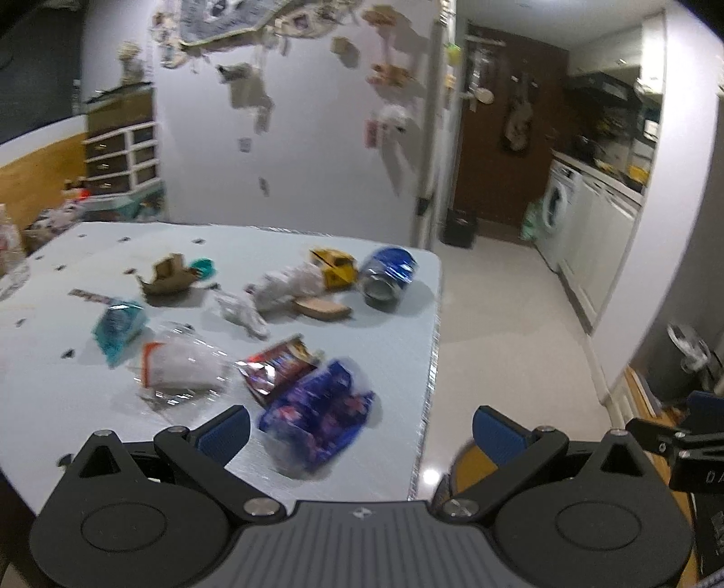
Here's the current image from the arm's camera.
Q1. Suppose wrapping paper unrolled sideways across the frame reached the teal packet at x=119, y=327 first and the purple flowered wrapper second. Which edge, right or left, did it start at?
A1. left

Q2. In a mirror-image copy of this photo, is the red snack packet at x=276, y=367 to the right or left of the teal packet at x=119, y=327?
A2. left

